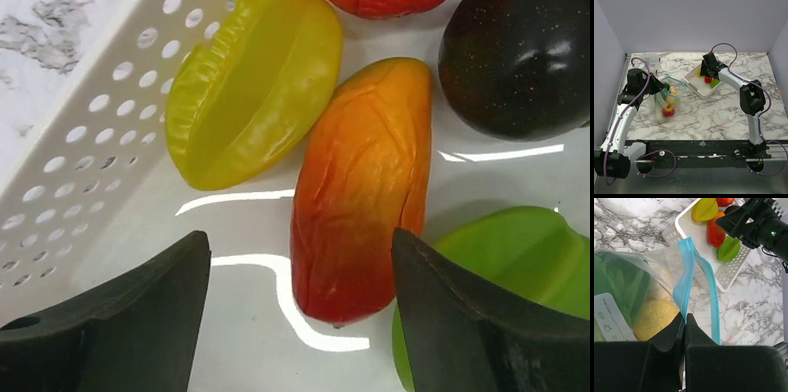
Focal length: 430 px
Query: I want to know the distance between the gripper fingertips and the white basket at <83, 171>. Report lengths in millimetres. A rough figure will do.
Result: approx. 101 mm
